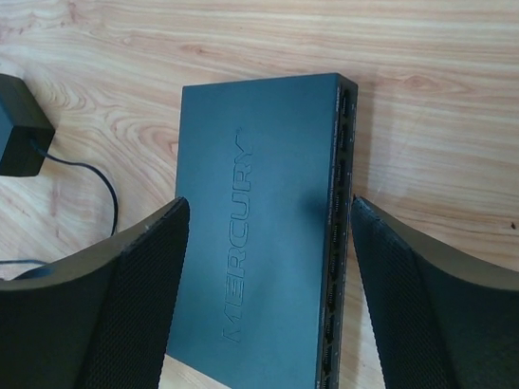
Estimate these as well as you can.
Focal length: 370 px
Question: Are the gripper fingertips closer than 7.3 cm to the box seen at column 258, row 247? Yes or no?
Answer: Yes

